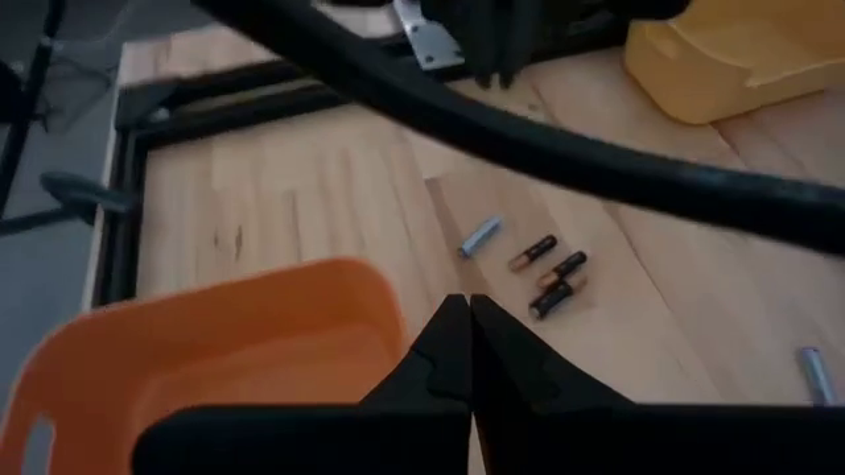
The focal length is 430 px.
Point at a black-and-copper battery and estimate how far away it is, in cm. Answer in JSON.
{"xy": [547, 243], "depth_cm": 32.8}
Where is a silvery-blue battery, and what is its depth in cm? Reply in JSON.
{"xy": [491, 224], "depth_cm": 34.3}
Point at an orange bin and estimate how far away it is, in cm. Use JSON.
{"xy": [288, 335], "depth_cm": 30.5}
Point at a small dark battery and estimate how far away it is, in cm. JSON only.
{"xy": [544, 304], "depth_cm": 30.0}
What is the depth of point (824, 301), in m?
0.302
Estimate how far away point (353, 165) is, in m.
0.389
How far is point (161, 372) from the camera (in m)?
0.293
